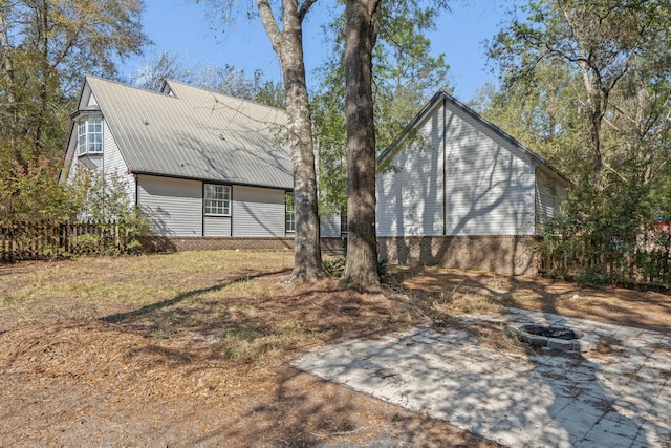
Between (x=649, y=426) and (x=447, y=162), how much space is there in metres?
12.0

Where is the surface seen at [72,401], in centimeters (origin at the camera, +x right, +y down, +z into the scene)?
(-205, 138, 313)

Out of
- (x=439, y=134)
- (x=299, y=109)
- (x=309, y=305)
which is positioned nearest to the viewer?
(x=309, y=305)

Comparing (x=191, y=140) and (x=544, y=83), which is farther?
(x=191, y=140)

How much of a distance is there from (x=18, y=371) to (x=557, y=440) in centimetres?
447

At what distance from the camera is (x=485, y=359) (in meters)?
4.27

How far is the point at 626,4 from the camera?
10164mm

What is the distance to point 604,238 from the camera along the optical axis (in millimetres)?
9781

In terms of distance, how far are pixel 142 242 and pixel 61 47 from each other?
12.5 meters

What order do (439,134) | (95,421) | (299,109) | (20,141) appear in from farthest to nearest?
(20,141), (439,134), (299,109), (95,421)

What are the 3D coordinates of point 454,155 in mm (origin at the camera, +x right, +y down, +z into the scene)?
(4173, -2390, 14070)

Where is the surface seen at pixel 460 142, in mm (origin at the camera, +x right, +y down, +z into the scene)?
(4345, -2836, 13914)

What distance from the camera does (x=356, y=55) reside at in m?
7.42

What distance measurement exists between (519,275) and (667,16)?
8017 mm

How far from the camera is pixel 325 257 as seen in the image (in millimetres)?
16672

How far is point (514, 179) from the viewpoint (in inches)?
503

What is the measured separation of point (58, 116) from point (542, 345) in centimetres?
2258

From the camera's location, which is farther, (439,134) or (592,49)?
(439,134)

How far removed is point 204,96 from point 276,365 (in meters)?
21.6

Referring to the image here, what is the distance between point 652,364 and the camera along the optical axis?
429cm

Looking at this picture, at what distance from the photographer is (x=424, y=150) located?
14695 millimetres

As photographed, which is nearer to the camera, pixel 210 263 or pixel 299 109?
pixel 299 109

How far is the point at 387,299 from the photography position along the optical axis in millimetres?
6707
